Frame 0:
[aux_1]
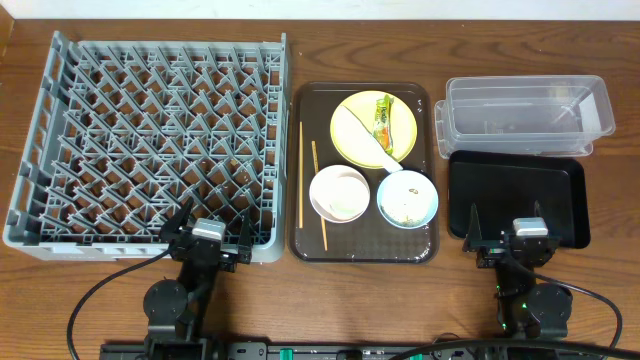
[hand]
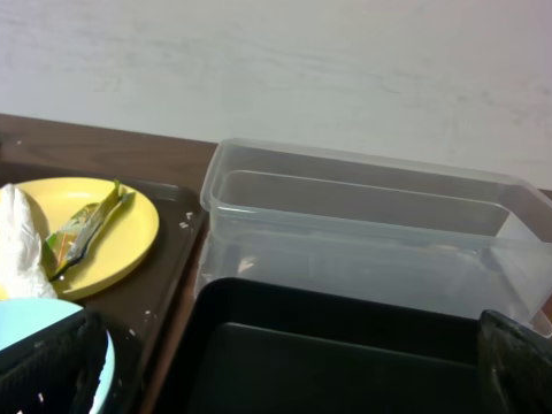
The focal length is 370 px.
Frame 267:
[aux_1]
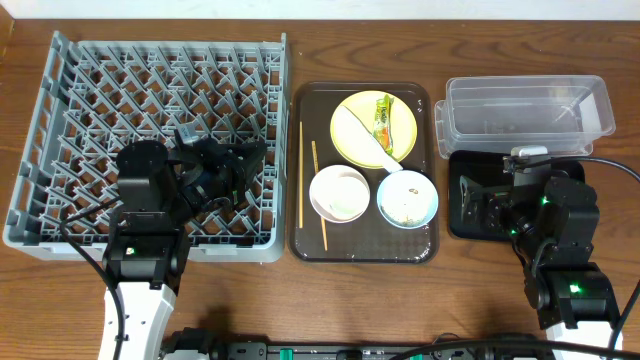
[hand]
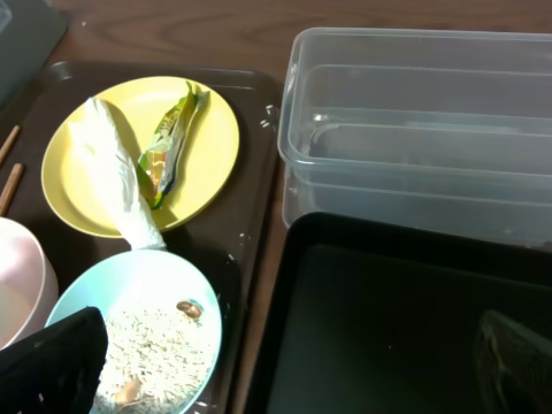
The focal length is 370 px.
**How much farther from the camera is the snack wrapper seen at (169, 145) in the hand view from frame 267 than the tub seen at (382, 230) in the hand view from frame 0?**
7.6 cm

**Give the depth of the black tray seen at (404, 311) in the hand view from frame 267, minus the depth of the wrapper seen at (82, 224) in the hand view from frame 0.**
-7.1 cm

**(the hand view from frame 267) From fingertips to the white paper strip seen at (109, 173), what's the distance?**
About 28.1 cm

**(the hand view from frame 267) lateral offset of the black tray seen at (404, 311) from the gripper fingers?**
9.0 cm to the right

